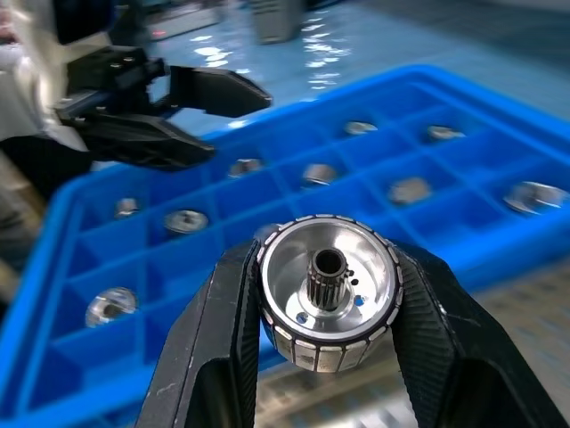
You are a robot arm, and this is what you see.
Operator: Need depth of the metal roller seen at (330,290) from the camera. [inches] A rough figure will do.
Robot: About 3 in from the camera.
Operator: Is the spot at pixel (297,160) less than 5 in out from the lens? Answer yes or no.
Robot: No.
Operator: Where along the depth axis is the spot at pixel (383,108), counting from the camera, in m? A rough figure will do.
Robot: 0.33 m.
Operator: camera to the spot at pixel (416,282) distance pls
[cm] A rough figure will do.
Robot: 7 cm from the camera.
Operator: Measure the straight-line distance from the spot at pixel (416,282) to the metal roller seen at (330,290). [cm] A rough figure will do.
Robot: That's roughly 2 cm.
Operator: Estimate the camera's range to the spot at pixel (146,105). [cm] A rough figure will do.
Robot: The depth is 20 cm.
